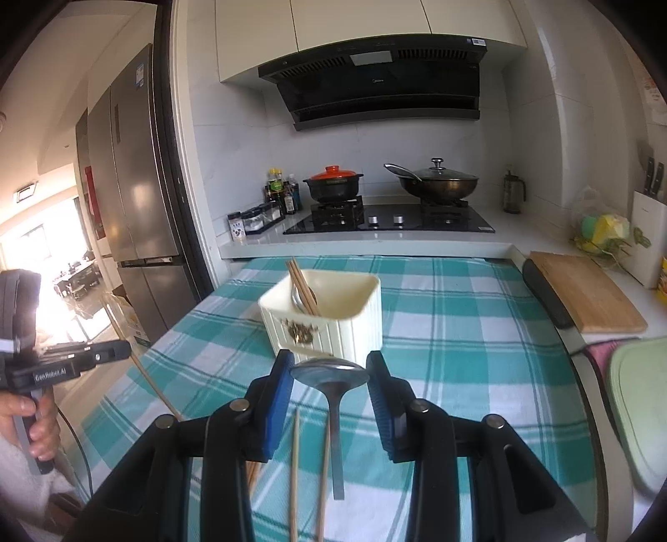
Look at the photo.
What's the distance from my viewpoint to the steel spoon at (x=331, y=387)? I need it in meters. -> 0.121 m
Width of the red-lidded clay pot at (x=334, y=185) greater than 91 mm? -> Yes
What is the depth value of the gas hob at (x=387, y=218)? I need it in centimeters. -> 93.1 cm
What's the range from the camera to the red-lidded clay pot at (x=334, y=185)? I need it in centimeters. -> 94.2 cm
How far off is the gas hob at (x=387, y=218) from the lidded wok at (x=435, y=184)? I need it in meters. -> 0.232 m
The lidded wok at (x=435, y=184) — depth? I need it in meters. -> 0.766 m
